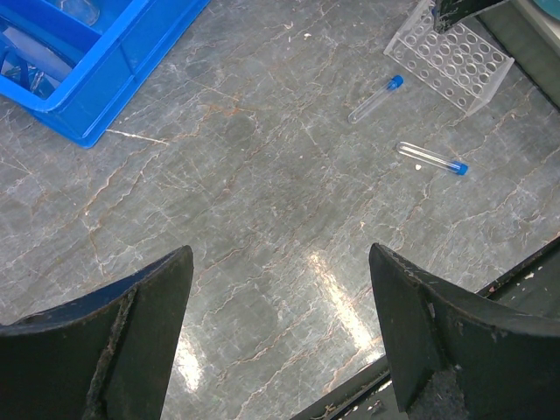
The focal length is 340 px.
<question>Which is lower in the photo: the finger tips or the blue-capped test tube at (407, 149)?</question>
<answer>the finger tips</answer>
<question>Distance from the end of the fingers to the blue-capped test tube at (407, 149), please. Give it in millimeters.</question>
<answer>295</answer>
